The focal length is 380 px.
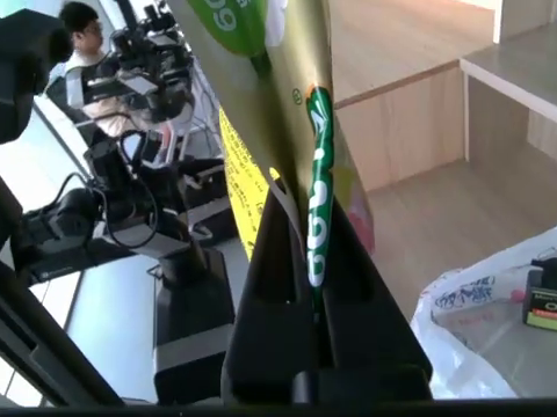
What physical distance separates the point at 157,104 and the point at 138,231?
3.753 feet

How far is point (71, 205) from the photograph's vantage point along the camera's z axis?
636 mm

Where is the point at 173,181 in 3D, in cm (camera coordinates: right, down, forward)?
(-18.5, -4.8, 66.3)

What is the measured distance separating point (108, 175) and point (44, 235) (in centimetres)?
16.2

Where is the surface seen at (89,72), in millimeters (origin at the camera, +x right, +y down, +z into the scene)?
(-790, -571, 1555)

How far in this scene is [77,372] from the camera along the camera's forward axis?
1.179 feet

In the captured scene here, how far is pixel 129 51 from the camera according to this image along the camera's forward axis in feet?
5.15

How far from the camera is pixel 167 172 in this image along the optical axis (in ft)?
2.17

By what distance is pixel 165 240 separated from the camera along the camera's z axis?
2.250 feet

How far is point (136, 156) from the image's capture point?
640mm

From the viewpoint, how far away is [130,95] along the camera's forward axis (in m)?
1.62

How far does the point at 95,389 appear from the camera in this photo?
1.223ft

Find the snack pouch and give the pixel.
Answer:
[277,70]
